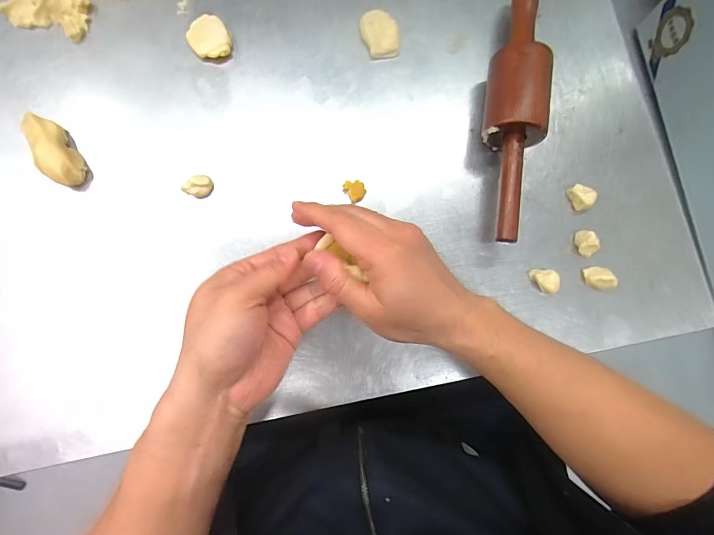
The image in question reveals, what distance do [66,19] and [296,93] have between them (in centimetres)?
29.1

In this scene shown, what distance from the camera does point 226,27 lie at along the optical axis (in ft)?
1.412

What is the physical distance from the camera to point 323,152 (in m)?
0.421

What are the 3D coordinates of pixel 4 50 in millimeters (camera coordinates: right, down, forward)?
(-428, -263, 428)

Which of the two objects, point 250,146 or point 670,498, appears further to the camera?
point 250,146

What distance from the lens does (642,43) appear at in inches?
55.49

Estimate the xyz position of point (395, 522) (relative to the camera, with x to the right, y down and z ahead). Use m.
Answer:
(0.029, 0.197, 0.288)

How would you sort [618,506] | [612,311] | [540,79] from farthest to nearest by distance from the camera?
1. [612,311]
2. [540,79]
3. [618,506]

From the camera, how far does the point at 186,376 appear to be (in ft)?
0.796

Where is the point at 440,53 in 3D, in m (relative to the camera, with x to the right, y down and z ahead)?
(0.098, -0.253, 0.436)

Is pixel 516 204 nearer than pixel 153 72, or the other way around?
pixel 516 204

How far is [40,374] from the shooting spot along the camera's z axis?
38.9 cm

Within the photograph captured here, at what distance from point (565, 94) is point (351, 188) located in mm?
276

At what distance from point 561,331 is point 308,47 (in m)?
0.427

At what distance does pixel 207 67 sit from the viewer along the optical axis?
1.407 feet

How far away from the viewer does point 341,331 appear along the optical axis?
0.390 m

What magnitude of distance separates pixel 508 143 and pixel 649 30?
152.6 cm

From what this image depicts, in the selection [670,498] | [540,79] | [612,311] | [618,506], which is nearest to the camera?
[670,498]

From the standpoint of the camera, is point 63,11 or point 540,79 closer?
point 540,79

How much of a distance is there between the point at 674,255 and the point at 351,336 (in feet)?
1.183

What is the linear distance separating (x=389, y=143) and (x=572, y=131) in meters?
0.209

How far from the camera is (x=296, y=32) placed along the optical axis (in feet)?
1.422

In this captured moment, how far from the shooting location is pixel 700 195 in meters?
1.526
